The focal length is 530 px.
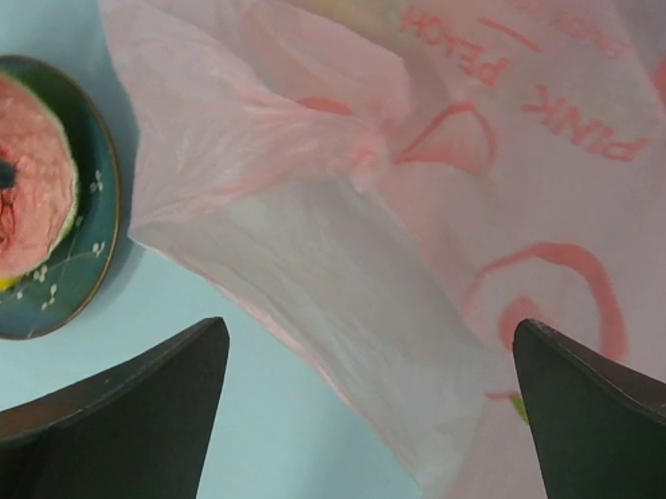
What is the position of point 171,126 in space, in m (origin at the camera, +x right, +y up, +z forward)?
(-0.070, 0.053, 0.237)

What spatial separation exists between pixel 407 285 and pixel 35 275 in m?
0.300

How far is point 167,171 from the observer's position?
241 mm

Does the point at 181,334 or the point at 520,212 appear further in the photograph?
the point at 520,212

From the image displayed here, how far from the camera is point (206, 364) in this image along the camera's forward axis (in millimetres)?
134

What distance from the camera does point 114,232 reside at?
389 millimetres

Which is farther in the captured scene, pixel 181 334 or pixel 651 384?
pixel 181 334

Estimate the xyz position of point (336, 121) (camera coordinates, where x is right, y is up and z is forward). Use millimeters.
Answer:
(2, 50, 206)

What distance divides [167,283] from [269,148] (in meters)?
0.230

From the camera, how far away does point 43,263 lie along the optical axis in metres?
0.431

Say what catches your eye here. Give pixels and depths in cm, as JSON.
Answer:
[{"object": "bag", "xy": [382, 331], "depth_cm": 29.7}]

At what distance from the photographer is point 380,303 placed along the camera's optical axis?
309mm

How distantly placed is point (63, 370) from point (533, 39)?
0.417 metres

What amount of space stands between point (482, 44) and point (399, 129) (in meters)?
0.062

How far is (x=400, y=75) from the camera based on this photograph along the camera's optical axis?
22.5 centimetres

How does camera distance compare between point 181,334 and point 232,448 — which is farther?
point 232,448

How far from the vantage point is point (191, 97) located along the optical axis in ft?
0.722

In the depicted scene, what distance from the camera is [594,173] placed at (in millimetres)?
213
